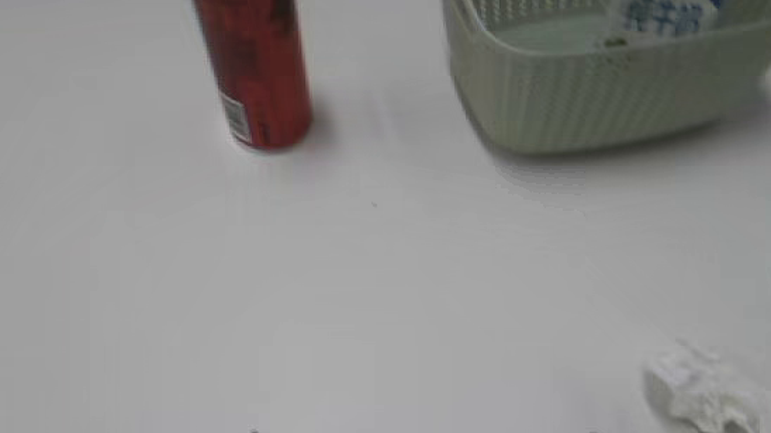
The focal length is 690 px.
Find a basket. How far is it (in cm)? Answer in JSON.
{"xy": [616, 92], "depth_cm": 39.0}
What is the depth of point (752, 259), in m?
0.417
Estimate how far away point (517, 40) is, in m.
0.521
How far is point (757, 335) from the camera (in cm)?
38.9
